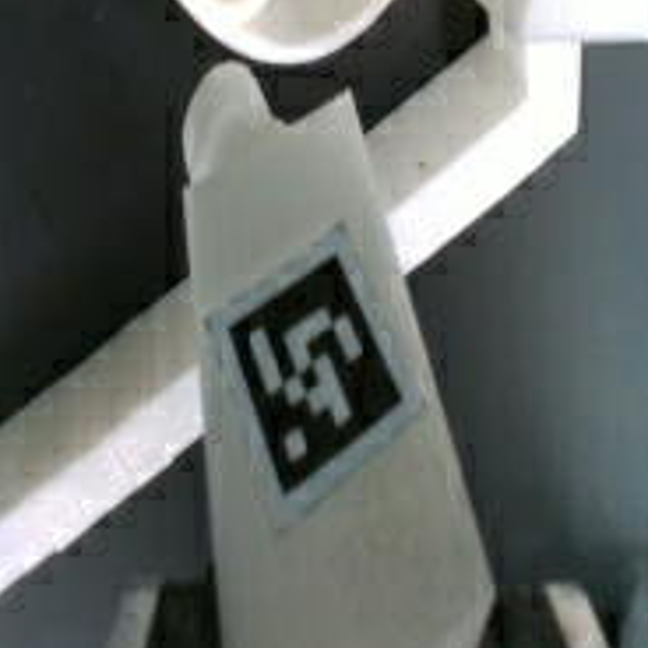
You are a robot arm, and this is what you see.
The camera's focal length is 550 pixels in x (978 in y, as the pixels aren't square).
<question>What's the camera depth reading for point x=473, y=251? (in inches)</question>
<answer>10.4 inches</answer>
<question>Is point x=51, y=75 at a shallower depth than point x=501, y=65? True or false?</question>
<answer>true</answer>
<question>Point x=628, y=329 is how far from the camera? (in inches)</question>
<answer>12.6 inches</answer>
